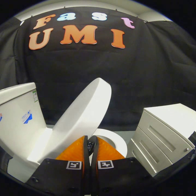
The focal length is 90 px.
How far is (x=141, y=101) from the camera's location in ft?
4.04

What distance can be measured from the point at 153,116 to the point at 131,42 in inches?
46.32

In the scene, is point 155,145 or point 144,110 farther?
point 144,110

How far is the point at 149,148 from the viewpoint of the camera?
1.123ft

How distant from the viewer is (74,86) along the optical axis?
3.463 ft

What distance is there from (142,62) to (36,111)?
1377mm

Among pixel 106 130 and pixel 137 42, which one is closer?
pixel 106 130

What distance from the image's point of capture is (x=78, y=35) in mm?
804

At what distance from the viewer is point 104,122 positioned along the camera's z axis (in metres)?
1.29

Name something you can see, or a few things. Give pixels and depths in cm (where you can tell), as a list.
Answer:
- white ceramic cistern tank (11, 114)
- white toilet seat ring (116, 140)
- black cloth wall (87, 71): 100.5 cm

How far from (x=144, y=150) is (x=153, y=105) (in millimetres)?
1126

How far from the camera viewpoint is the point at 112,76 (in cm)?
106.8

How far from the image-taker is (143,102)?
1.24m

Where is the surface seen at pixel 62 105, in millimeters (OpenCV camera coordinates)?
(-482, 117, 1124)

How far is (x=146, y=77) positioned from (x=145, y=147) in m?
1.08

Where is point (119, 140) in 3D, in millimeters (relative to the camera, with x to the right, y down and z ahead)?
(136, 291, 454)

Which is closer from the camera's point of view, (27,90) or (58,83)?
(27,90)

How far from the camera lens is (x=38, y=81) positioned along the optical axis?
0.97 metres
